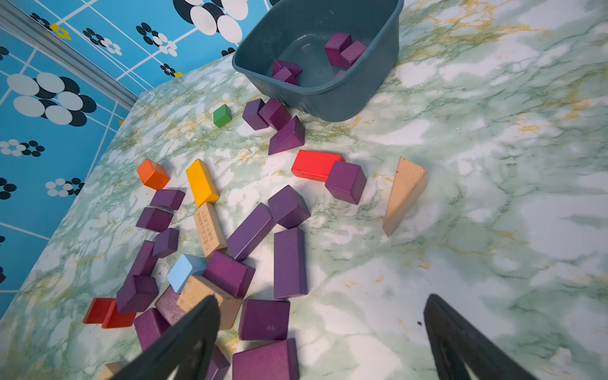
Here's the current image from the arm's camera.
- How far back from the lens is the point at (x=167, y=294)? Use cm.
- Roughly 24.1cm.
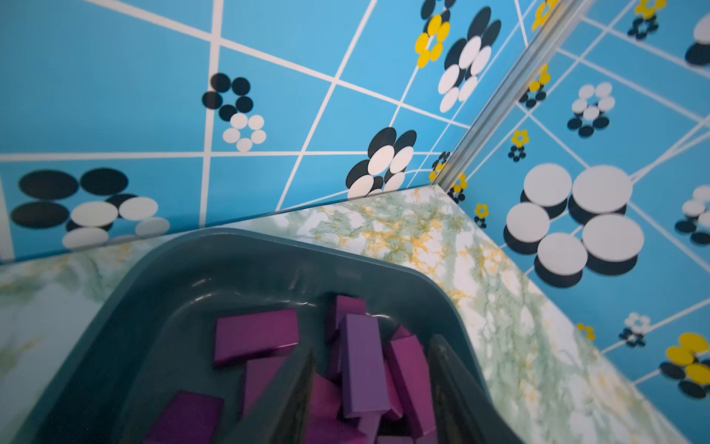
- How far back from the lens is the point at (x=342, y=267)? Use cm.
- Roughly 22.1cm.
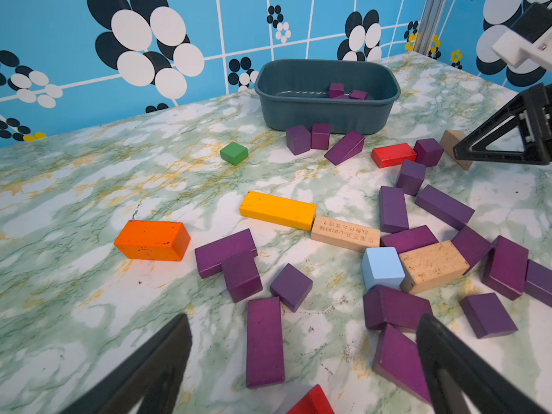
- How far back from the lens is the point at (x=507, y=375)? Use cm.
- Roughly 17.6cm.
